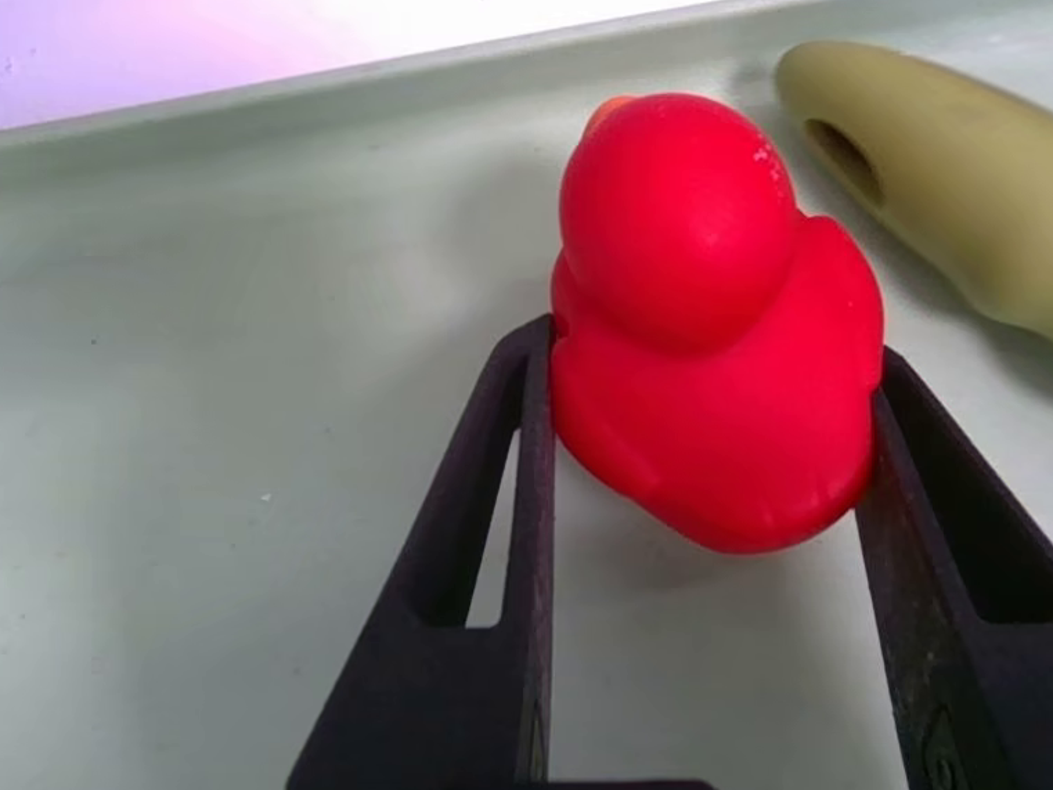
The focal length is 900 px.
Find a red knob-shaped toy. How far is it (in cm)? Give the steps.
Position in the image: (711, 292)
Edges: (713, 548), (720, 105)
Size in the image = √((720 − 713)² + (548 − 105)²) = 443 px
Real size ≈ 5.9 cm
Distance = focal length × real size ÷ size in the image = 900 × 5.9 ÷ 443 = 12.0 cm
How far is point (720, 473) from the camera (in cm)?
11.9
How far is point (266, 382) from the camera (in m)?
0.143
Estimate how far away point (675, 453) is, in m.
0.121
